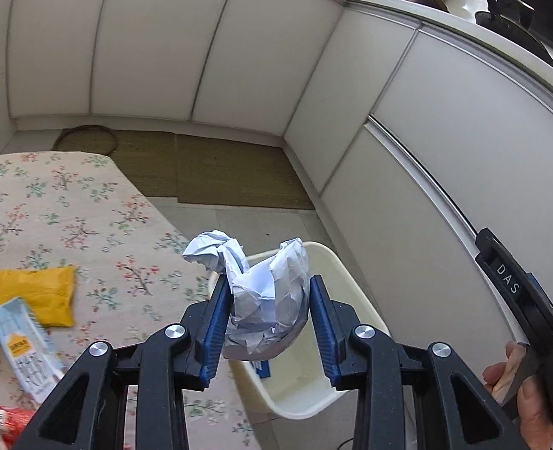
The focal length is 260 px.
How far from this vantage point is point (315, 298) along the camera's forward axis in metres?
0.101

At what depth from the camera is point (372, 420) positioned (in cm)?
4.2

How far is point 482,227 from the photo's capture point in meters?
0.389

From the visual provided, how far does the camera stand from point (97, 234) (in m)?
0.291

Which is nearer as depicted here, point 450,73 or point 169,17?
point 450,73

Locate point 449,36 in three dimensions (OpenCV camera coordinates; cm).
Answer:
(41.3, -43.8, 38.8)

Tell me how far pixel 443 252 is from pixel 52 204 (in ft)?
2.330

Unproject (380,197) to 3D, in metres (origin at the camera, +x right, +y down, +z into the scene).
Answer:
(0.267, -0.070, 0.634)

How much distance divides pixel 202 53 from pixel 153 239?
0.719 metres

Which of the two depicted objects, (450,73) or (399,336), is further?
(399,336)

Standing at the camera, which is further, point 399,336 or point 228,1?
point 228,1

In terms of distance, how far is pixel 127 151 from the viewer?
2.618 feet

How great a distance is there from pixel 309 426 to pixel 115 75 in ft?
3.794

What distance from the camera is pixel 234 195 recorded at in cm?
85.8

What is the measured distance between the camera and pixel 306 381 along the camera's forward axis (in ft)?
1.534

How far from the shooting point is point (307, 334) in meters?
0.509

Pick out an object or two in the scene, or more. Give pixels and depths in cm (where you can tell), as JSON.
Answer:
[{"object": "yellow packet", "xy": [36, 294]}, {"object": "crumpled paper ball", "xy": [264, 298], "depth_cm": 10.4}]

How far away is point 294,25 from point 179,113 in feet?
1.761
